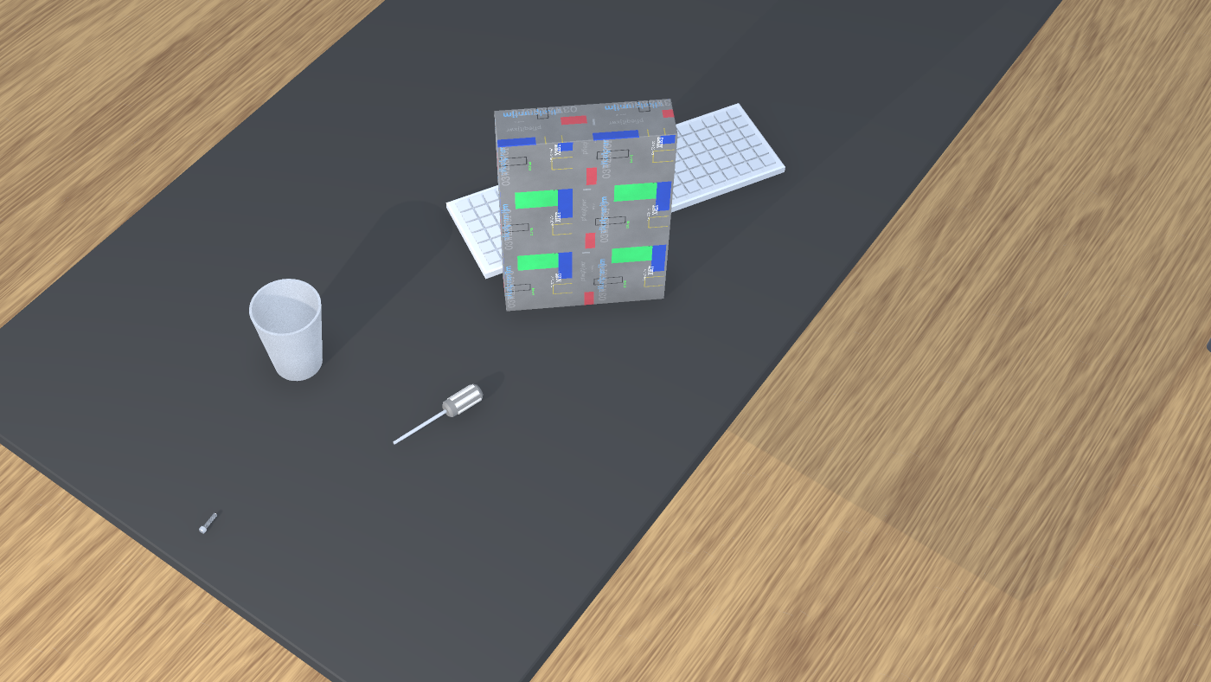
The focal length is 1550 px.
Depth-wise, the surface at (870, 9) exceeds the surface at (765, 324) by 34cm.
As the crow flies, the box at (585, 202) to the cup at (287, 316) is 39cm.
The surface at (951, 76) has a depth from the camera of 218cm.
